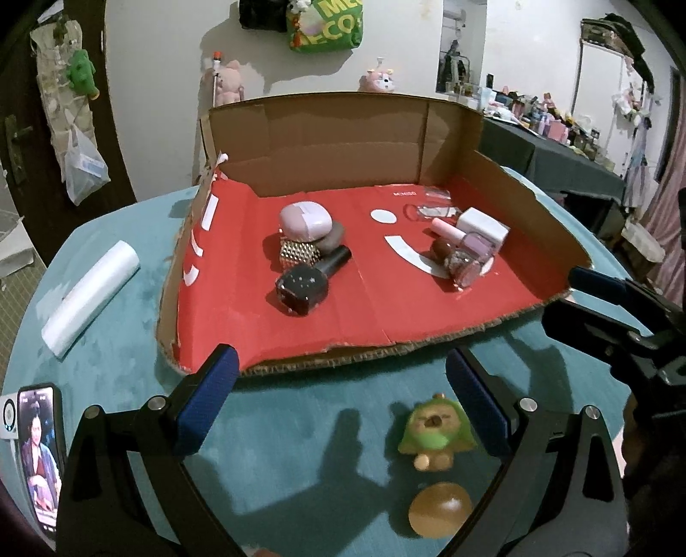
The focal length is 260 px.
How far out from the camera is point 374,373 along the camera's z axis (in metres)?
0.18

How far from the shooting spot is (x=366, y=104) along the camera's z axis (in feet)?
0.92

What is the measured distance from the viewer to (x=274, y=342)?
0.615 ft

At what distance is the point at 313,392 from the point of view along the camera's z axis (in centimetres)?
16.5

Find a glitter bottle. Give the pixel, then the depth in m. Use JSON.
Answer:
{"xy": [461, 266], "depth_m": 0.218}

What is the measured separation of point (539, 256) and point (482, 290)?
9.4cm

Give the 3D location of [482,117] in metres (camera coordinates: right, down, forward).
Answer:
(0.195, -0.214, 0.278)

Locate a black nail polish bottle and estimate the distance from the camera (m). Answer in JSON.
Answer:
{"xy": [307, 283], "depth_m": 0.205}

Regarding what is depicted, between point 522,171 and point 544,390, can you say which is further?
point 522,171

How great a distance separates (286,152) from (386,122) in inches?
5.37

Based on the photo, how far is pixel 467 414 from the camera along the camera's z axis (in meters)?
0.08

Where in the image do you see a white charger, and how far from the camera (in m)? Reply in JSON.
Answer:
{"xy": [482, 225], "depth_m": 0.268}

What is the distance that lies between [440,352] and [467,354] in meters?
0.10

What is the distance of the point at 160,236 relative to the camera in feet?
0.94

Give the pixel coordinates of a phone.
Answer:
(39, 454)

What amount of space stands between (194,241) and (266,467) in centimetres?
18.3

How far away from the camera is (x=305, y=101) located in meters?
0.26

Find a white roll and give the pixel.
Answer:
(92, 296)

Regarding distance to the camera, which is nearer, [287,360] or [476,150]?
[287,360]

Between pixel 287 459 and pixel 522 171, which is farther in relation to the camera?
pixel 522 171

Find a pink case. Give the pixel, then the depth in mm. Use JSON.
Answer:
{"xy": [305, 221], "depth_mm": 225}

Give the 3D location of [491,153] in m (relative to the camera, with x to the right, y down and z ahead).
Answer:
(0.684, -0.543, 0.966)

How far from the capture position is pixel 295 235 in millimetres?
226
